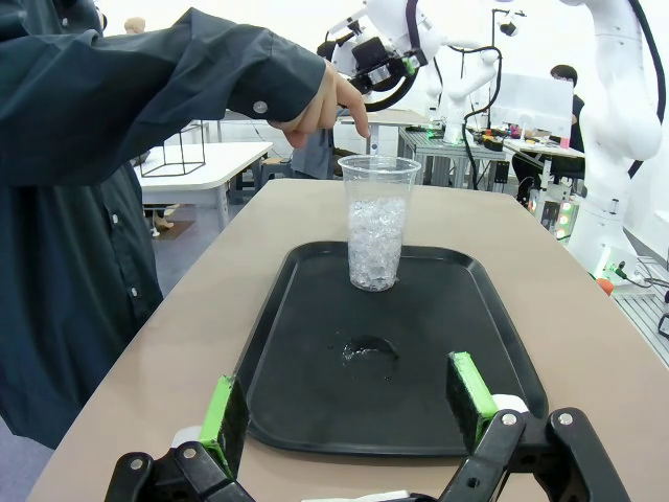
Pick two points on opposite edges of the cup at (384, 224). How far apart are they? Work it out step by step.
Actual size ≈ 15.9 cm
Edges: (378, 156), (391, 287)
Size in pixels = sqrt((391 - 378)^2 + (287 - 156)^2) = 132 px
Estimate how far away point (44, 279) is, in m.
0.302
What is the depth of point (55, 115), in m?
0.229
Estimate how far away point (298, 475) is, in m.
0.232
